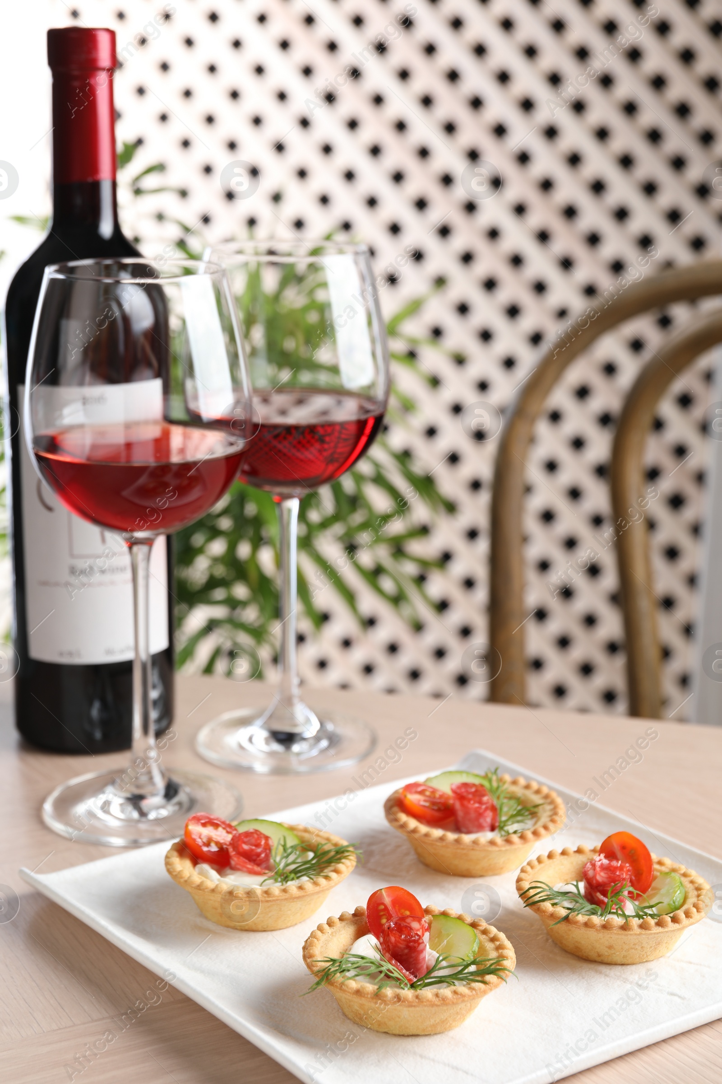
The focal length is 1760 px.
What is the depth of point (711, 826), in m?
0.733
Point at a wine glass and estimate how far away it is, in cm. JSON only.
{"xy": [136, 474], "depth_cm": 69.6}
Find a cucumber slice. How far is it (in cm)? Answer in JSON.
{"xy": [270, 830], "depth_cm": 64.9}
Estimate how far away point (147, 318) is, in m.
0.699
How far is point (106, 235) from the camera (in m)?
0.791
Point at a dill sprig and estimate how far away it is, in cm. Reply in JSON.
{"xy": [396, 978], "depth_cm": 55.4}
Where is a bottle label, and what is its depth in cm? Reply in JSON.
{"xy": [85, 556], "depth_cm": 78.4}
